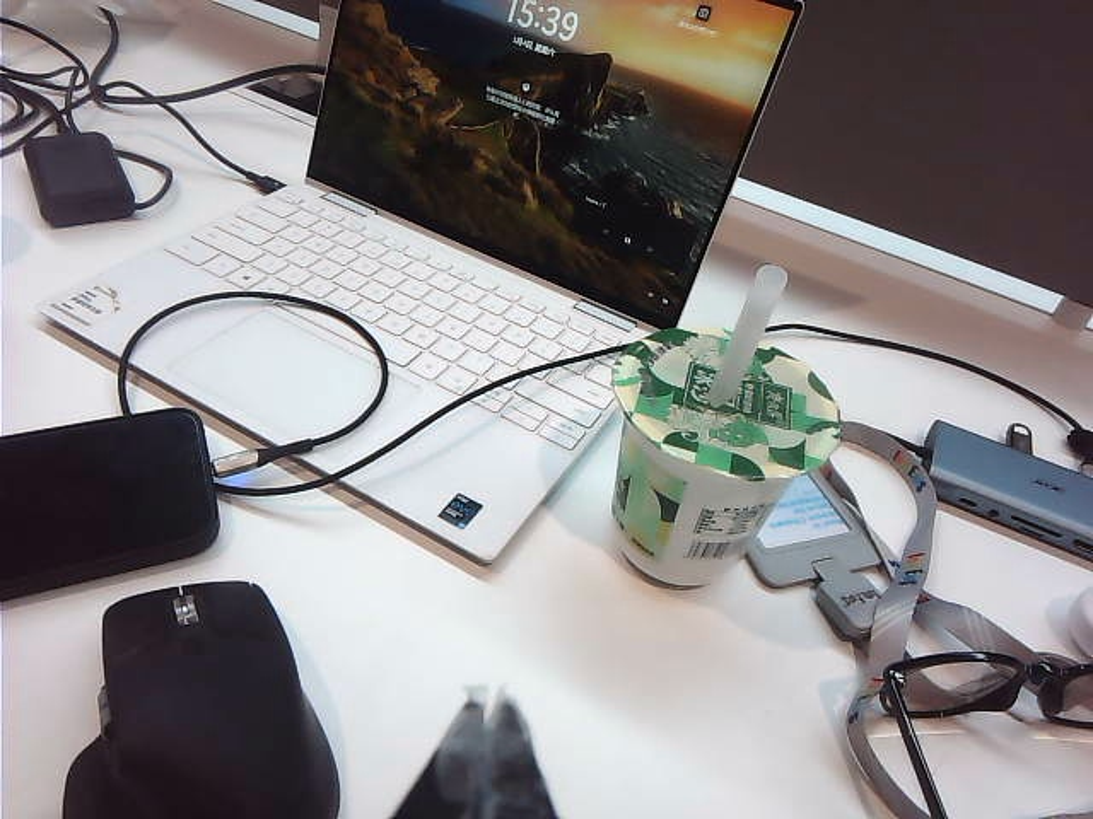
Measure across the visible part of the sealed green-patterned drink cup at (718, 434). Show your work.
Physical size ≈ 10.1 cm
Edges: (613, 497), (817, 377)
Size in the image = √((817 - 613)² + (497 - 377)²) = 237 px
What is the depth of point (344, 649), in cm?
31.0
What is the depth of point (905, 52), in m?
0.529
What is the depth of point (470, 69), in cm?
50.2
